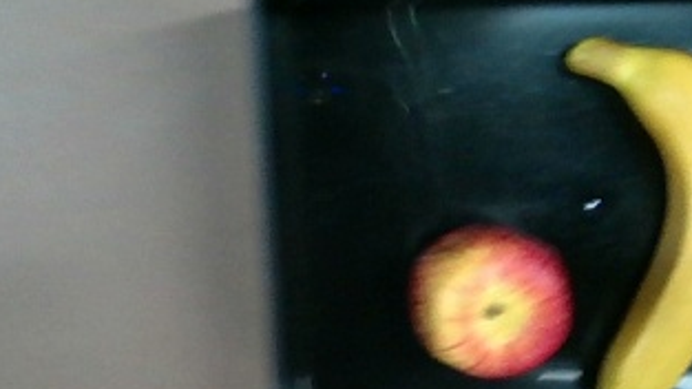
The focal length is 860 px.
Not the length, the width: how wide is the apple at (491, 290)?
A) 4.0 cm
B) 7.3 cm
B
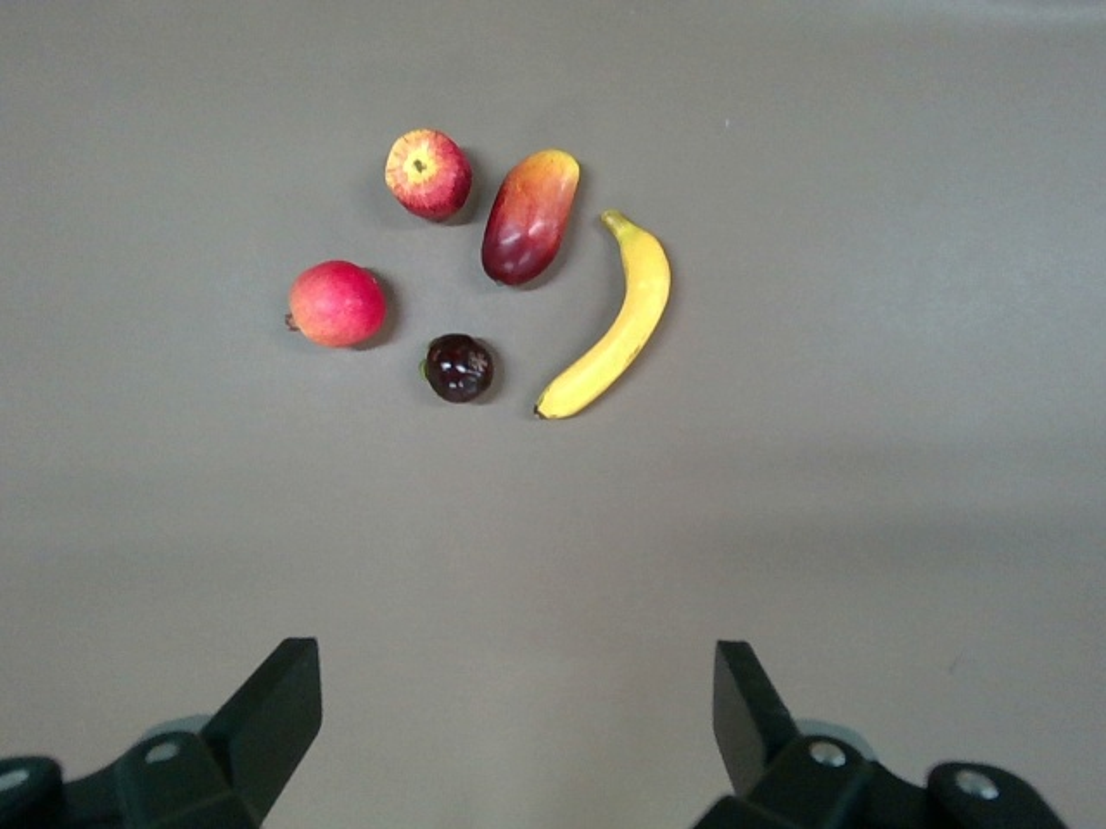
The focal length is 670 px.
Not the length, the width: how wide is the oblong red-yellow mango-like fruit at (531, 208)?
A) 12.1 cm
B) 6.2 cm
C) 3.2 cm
B
